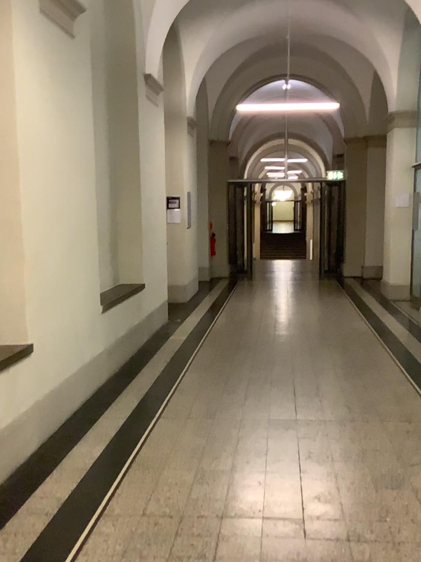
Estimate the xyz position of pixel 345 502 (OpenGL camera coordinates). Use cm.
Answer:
(69, -113, -347)

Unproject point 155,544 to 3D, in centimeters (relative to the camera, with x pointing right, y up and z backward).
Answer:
(-25, -119, -307)

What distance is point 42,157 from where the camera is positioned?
455 cm

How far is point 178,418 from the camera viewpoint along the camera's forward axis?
4.90m

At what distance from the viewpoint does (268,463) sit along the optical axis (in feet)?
13.2

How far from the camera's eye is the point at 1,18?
13.7ft

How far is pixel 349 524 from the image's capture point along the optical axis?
10.6ft

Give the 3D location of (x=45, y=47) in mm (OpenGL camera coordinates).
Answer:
(-1087, 1543, -4617)

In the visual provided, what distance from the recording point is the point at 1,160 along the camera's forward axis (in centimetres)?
421

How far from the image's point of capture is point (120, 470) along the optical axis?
3.95 meters

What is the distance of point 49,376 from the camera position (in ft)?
15.1

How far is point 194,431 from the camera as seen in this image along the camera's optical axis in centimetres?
461
